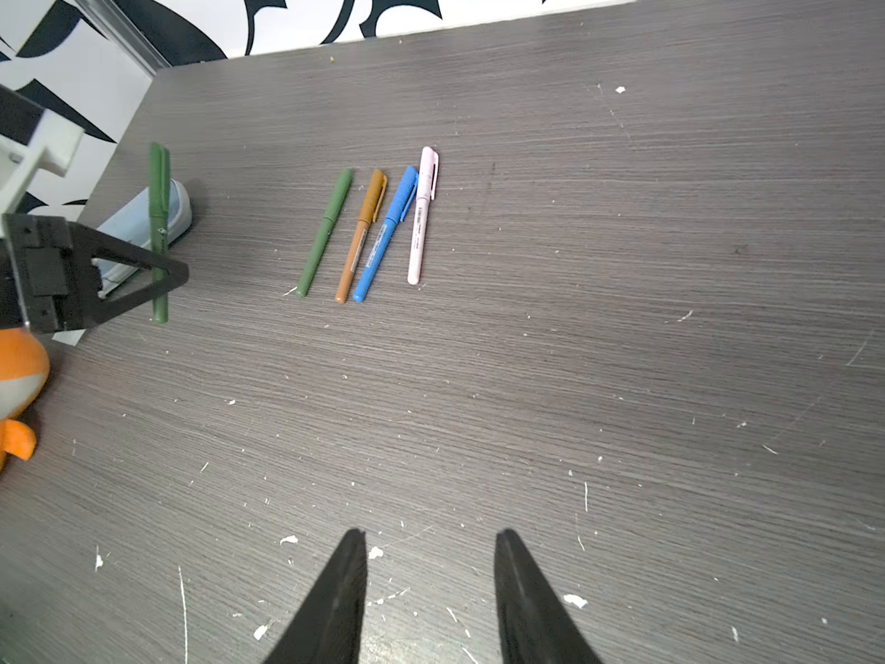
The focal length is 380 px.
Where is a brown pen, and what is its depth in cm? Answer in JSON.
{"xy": [372, 204], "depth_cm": 38.1}
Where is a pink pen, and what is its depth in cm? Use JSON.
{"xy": [428, 166], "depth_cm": 37.2}
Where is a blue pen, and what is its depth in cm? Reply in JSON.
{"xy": [405, 192], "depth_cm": 37.2}
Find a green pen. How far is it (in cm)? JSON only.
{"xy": [338, 197], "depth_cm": 40.0}
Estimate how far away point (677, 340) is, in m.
0.260
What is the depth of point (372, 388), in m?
0.323
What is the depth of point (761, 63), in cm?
30.9
